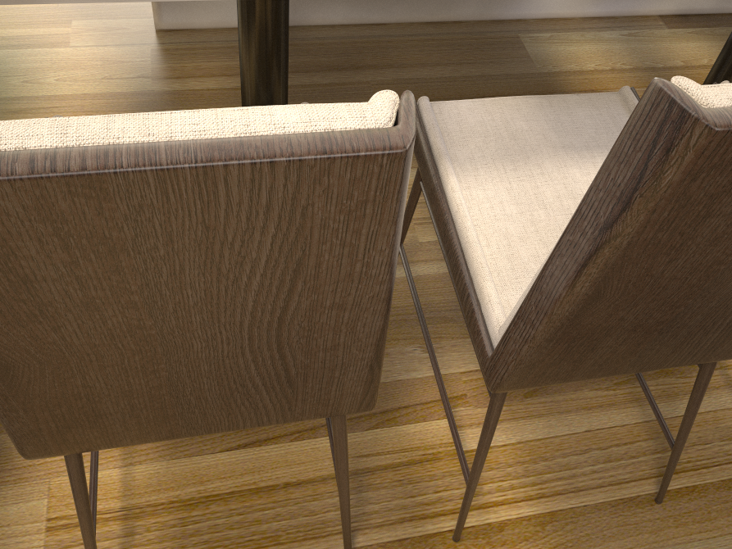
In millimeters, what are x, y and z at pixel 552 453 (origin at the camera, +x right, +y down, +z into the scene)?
(342, 327, 1344)

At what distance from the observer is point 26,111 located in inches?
69.2

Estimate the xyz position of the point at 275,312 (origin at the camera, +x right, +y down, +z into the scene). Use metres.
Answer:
(-0.08, 0.03, 0.64)

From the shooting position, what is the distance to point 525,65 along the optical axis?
207cm

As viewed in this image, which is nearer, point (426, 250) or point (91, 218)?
point (91, 218)

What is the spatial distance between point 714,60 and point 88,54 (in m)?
1.82

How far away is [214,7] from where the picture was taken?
78.2 inches

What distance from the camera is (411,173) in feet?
5.75

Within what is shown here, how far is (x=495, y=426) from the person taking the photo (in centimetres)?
105

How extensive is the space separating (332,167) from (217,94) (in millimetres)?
1481

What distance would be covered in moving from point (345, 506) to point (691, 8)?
2018 millimetres

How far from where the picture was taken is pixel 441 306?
1.52 meters

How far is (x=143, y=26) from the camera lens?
201 centimetres

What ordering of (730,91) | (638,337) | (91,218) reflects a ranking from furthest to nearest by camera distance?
1. (638,337)
2. (730,91)
3. (91,218)

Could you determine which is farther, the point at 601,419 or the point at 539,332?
the point at 601,419

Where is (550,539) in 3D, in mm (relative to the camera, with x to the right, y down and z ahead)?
(312, 447, 1249)

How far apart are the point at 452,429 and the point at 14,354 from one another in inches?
29.6

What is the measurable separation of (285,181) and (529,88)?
5.46ft

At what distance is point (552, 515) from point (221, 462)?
0.58 m

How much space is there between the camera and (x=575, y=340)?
0.83m

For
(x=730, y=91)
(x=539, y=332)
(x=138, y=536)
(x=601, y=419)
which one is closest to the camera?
(x=730, y=91)

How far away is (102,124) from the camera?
1.53 ft

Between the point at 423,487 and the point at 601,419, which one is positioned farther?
the point at 601,419
